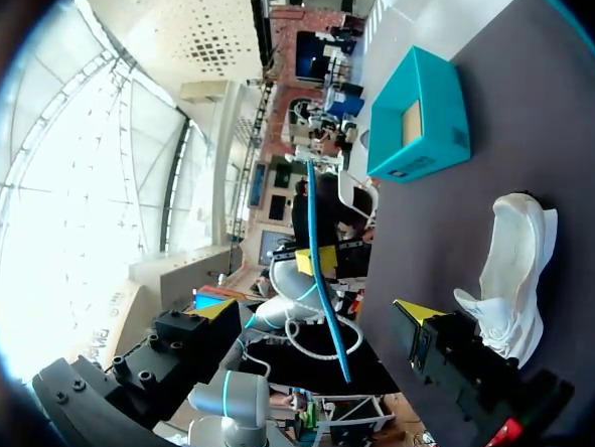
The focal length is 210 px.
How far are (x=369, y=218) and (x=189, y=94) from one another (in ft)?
25.975

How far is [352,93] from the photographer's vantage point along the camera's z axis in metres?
4.114

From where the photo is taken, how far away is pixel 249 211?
7886 mm

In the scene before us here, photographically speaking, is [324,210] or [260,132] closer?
[324,210]

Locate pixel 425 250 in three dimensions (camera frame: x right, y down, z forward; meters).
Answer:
(0.347, 0.073, 0.499)

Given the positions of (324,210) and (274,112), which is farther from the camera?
(274,112)

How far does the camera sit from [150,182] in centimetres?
584.7

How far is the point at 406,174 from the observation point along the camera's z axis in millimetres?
576

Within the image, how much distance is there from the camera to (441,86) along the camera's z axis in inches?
13.00

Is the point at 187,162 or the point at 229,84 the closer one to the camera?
the point at 229,84

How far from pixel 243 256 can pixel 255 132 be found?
15.317 ft

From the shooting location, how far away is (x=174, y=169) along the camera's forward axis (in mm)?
6856

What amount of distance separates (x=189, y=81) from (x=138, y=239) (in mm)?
5952

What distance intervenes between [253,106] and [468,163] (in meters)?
7.953

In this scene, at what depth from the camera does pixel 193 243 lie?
25.330ft

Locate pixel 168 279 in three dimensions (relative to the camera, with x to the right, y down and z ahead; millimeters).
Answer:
(-3828, 1605, 5258)

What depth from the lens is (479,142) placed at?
11.80 inches

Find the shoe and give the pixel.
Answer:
(512, 272)
